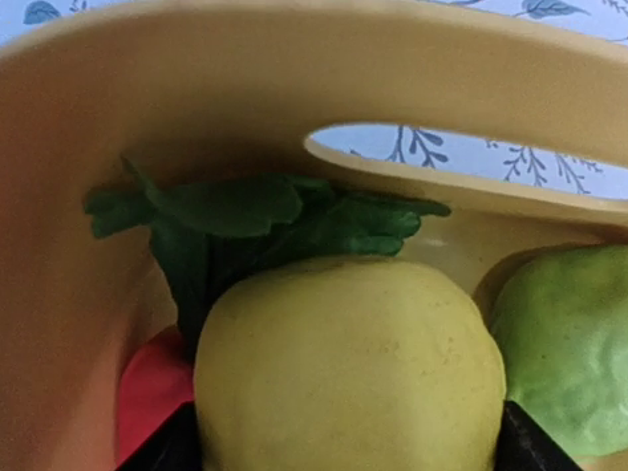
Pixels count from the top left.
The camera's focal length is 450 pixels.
For pixel column 389, row 150 versus pixel column 191, row 244, closer to the camera is pixel column 191, row 244.
By my estimate, pixel column 39, row 353 is 9.3 cm from the camera.
From the viewpoint of this photo, pixel column 68, row 470 is 11.0 cm away.
